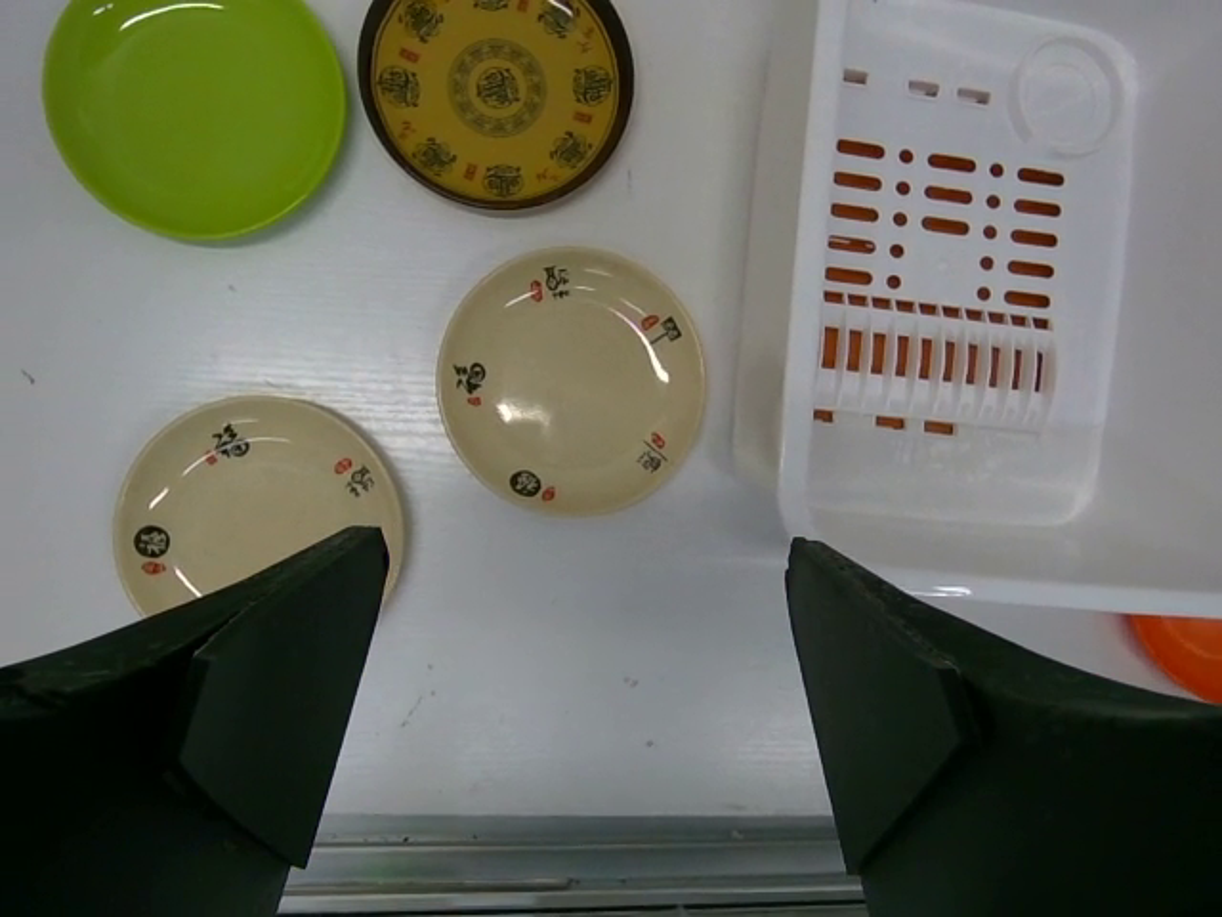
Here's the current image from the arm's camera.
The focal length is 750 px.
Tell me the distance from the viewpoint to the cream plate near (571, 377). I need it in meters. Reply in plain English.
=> Relative to the camera, the cream plate near (571, 377) sits at a depth of 0.433 meters.
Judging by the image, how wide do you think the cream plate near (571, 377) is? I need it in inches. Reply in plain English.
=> Edge to edge, the cream plate near (571, 377) spans 6.0 inches.
